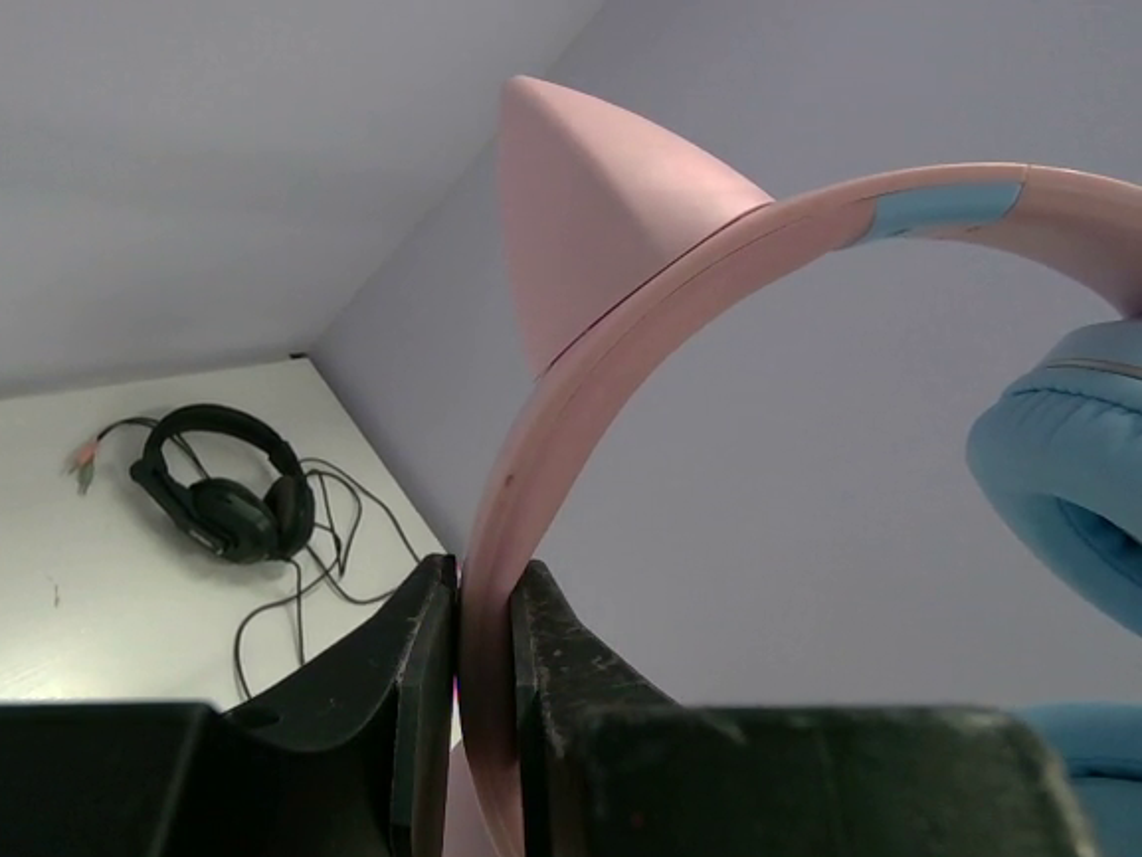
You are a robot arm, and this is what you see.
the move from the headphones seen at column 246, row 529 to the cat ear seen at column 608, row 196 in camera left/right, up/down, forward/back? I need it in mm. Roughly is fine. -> right 260 mm, then up 86 mm, then back 582 mm
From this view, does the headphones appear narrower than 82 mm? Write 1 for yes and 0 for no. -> 0
